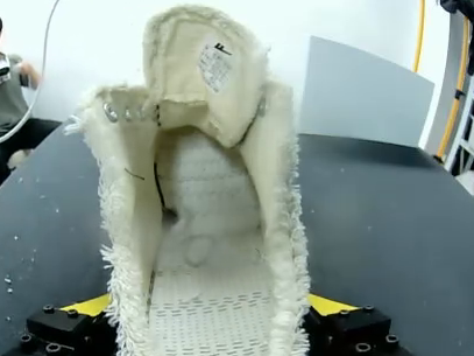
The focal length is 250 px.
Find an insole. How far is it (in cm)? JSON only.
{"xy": [211, 300], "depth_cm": 11.4}
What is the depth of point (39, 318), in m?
0.062
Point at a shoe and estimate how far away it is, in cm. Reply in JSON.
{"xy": [195, 147], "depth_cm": 16.9}
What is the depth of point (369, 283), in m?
0.131
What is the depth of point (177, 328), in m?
0.101
